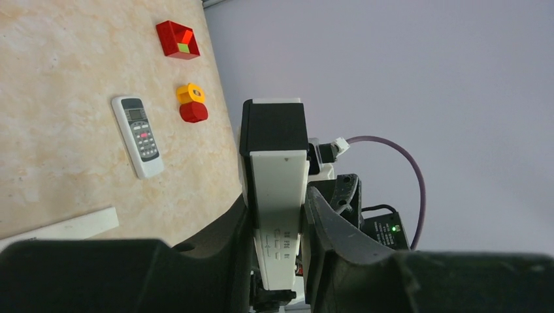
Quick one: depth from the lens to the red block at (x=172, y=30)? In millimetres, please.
574 millimetres
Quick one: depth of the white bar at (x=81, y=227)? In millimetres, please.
340 millimetres
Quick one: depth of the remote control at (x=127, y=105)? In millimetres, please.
437 millimetres
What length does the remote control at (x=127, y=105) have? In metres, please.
0.133 metres
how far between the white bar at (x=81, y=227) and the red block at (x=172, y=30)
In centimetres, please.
41.7 centimetres
